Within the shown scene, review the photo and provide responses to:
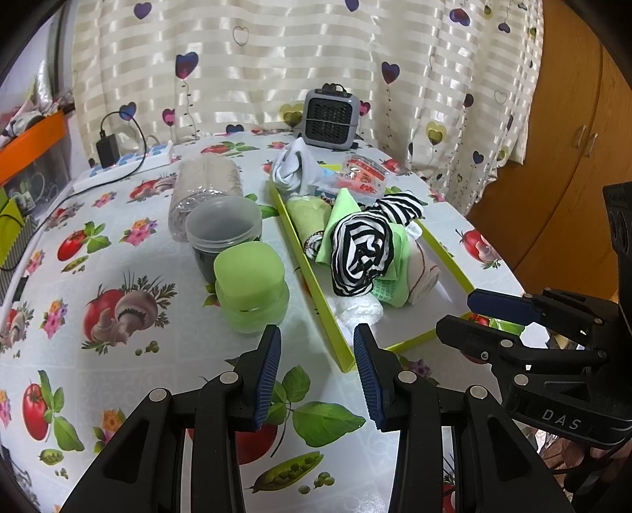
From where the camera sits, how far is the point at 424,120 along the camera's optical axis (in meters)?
0.540

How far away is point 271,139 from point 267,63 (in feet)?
0.659

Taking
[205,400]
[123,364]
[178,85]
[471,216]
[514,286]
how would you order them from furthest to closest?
[471,216] > [178,85] > [514,286] > [123,364] > [205,400]

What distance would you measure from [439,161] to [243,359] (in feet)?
2.750

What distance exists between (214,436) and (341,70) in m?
0.698

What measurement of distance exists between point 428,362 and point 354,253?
12.0cm

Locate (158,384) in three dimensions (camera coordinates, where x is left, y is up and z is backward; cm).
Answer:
(12.6, -9.3, -14.9)

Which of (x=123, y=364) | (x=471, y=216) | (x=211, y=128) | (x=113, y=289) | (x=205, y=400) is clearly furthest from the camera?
(x=471, y=216)

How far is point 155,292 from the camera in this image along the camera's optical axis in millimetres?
205

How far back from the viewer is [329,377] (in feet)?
0.577

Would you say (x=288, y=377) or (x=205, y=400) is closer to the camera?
(x=205, y=400)

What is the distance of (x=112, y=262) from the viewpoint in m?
0.220

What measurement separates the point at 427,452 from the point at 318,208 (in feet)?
0.749

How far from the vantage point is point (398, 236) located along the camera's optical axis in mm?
211

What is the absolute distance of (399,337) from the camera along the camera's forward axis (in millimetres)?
203

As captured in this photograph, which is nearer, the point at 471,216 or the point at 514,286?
the point at 514,286

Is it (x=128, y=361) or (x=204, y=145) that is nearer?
(x=128, y=361)

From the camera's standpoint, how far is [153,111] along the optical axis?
39.0 centimetres

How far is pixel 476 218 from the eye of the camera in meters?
0.882

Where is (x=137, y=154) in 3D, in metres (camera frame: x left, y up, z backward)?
(0.390, 0.251, -0.384)

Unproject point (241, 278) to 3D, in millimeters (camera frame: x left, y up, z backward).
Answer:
(49, -7, -157)

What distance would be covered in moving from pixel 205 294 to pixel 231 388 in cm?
16.0

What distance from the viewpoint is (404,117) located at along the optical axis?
1.702 ft
